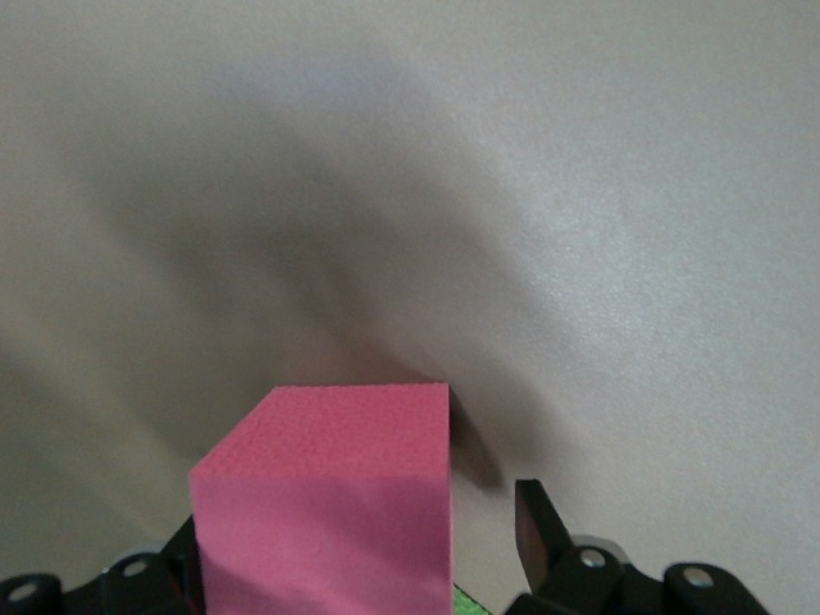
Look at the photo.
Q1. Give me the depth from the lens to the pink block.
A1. approximately 105 mm

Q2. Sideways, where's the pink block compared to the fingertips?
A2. 9 mm left

